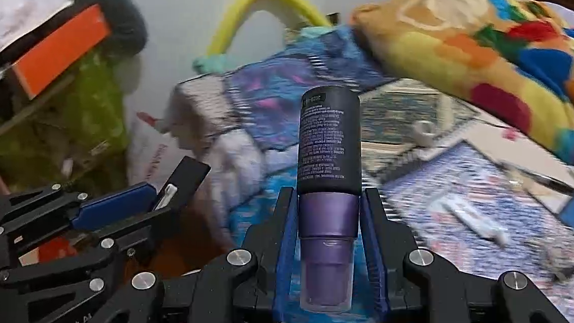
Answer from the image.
Range to the tube seen at 329,169? Tell me briefly. -> That's 0.11m.
What's the grasp width for the tube seen at 329,169? Tell me briefly. -> Roughly 0.02m.
